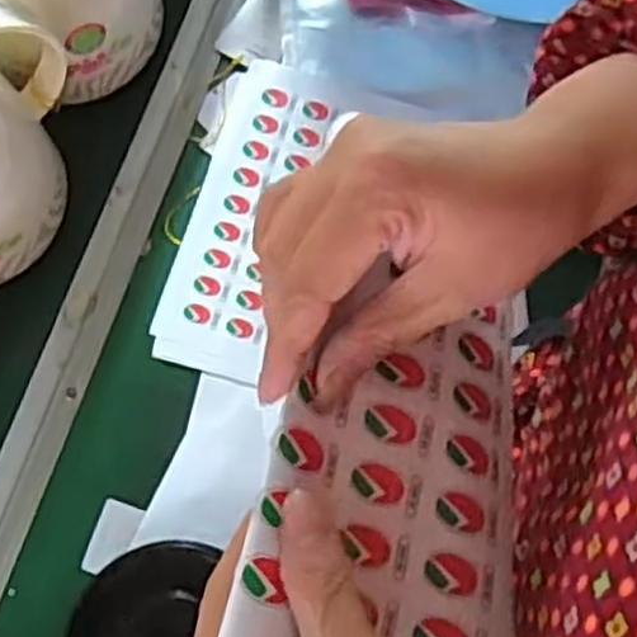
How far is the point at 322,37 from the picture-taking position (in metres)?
0.711

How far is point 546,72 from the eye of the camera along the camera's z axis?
15.09 inches

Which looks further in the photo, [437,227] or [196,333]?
[196,333]

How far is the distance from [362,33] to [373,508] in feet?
1.612

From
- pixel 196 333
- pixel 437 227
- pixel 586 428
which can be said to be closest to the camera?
pixel 437 227

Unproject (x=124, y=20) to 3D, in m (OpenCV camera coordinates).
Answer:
(-0.143, -0.219, 0.654)

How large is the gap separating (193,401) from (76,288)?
4.78 inches

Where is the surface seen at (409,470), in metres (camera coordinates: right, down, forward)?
(0.032, 0.054, 0.333)

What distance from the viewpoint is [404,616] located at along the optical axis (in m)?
0.314

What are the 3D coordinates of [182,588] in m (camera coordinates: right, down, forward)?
(-0.092, 0.179, 0.607)

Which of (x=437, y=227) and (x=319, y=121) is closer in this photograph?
(x=437, y=227)

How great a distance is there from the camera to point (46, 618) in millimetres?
606

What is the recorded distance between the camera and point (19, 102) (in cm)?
59.9

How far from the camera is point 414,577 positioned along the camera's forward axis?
0.321 metres

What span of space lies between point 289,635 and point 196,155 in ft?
1.519

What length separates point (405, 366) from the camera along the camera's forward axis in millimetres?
344

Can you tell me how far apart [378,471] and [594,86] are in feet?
0.528

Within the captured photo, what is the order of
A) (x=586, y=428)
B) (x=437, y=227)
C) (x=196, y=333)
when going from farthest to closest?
(x=196, y=333), (x=586, y=428), (x=437, y=227)

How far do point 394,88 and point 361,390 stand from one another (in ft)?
1.413

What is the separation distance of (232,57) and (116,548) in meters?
0.382

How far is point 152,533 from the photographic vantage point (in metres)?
0.615

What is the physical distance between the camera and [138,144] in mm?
690

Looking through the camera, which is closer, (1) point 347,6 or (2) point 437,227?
(2) point 437,227
